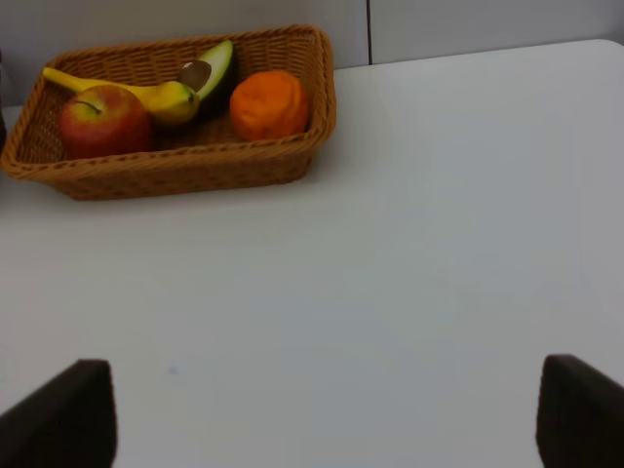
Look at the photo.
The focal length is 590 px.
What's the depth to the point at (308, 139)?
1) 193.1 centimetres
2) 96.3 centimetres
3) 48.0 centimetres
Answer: 3) 48.0 centimetres
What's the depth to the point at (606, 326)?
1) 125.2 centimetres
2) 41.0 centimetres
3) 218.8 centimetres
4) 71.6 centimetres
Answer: 2) 41.0 centimetres
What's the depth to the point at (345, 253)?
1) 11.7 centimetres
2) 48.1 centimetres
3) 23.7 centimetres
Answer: 2) 48.1 centimetres
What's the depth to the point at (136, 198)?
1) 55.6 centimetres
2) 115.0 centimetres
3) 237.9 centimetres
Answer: 1) 55.6 centimetres
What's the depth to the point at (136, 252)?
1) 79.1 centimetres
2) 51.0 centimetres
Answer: 2) 51.0 centimetres
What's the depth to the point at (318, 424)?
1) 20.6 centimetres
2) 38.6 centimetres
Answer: 2) 38.6 centimetres
